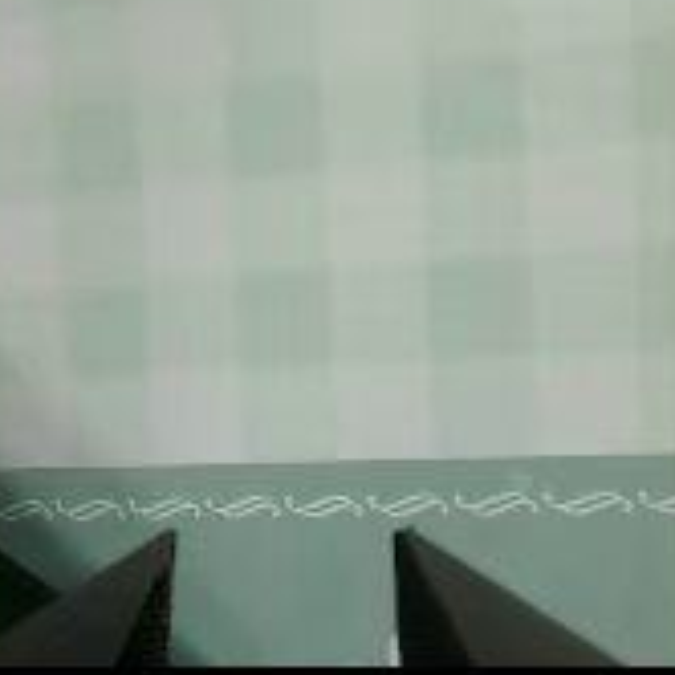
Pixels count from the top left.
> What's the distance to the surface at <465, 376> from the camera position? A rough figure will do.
around 39 centimeters
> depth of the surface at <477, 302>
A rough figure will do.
around 39 centimeters
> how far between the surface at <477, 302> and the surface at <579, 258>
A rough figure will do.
around 4 centimeters
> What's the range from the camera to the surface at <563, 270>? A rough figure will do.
around 38 centimeters
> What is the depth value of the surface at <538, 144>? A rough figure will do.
around 39 centimeters
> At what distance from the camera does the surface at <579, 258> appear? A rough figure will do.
around 38 centimeters
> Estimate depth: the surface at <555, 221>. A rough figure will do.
around 39 centimeters
